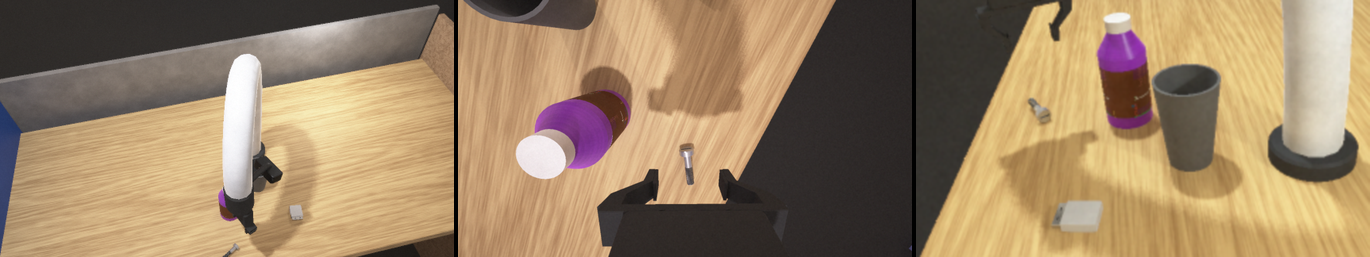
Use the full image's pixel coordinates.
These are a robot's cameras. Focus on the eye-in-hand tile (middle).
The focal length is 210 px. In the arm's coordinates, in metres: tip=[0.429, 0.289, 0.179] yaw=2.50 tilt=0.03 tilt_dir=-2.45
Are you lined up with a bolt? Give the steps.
Bolt: pixel (686, 155)
Spot straight below the gripper: (683, 131)
Gap right in the image ≈ 0.004 m
Gap up in the image ≈ -0.026 m
Image right, in the arm's axes = (cos(yaw), sin(yaw)) = (cos(2.50), sin(2.50)) = (-0.801, 0.598)
Image up, in the arm's axes = (-sin(yaw), cos(yaw)) = (-0.598, -0.801)
Move = gap right × image right + gap up × image up = 0.004 × (-0.801, 0.598) + (-0.026) × (-0.598, -0.801) = (0.012, 0.023) m
New position = tip + move = (0.429, 0.289) + (0.012, 0.023) = (0.441, 0.312) m
Length of the move = √(0.012² + 0.023²) = 0.026 m
Lined up (within 0.02 m)? 0.026 ≥ 0.02, so no
